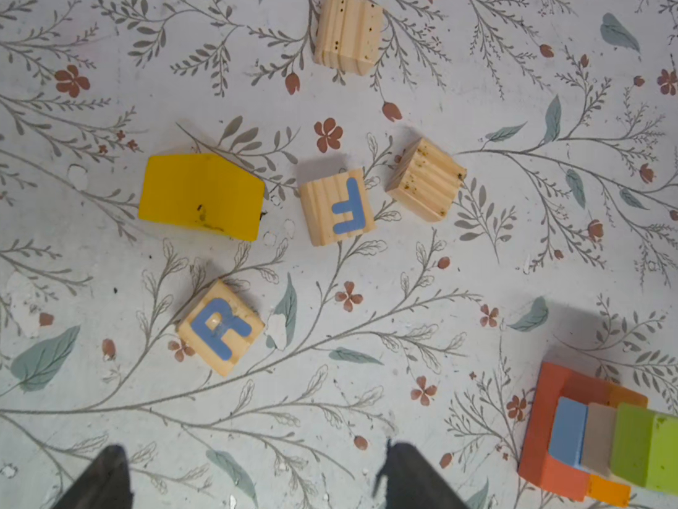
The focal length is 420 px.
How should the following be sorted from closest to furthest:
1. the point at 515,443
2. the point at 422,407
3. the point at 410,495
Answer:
the point at 410,495 < the point at 422,407 < the point at 515,443

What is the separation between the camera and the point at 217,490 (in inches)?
7.70

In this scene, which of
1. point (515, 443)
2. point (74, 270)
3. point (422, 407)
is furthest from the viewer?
point (515, 443)

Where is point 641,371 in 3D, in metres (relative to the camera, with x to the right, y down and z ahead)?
(0.176, 0.064, 0.292)

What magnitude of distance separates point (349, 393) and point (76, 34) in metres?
0.212

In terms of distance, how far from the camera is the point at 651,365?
29.5 centimetres

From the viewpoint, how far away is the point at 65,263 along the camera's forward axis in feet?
0.562

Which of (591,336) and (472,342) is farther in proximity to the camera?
(591,336)

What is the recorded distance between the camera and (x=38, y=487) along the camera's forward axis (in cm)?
16.6

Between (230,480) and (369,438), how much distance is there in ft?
0.236

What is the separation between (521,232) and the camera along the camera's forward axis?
0.864ft

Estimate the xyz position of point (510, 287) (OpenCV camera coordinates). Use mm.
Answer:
(94, 17, 260)

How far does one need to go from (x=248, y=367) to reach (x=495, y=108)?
0.645 ft

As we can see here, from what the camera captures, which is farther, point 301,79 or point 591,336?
point 591,336

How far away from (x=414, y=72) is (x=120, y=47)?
15.7cm

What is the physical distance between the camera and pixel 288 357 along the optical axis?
210 millimetres

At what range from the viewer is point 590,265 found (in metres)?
0.281

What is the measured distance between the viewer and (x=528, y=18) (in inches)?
10.61

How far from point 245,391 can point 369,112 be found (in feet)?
0.494

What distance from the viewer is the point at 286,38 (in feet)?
0.699

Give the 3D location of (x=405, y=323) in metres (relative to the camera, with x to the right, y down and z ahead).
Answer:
(0.033, 0.034, 0.235)

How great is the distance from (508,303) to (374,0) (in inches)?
6.92

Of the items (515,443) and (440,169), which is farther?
(515,443)
